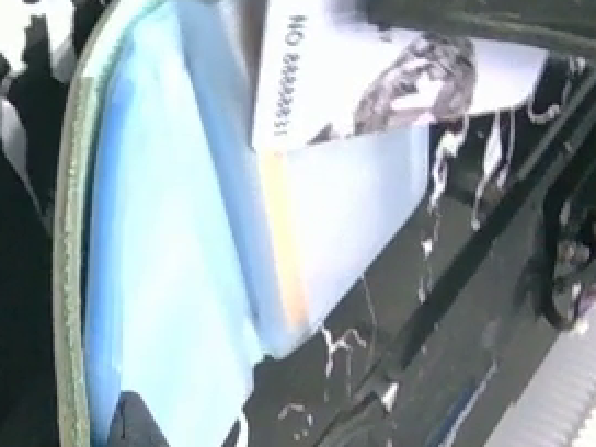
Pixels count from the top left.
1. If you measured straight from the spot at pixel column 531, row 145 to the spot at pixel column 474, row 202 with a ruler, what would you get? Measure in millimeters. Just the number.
48
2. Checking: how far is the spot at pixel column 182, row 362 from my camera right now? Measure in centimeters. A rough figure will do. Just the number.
17
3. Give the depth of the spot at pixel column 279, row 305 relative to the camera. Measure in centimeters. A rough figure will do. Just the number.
18
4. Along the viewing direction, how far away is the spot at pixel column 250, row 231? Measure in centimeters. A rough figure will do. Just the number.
17
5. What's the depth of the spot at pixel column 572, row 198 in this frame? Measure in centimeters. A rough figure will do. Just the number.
42
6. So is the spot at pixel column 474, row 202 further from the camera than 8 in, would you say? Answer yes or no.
Yes.
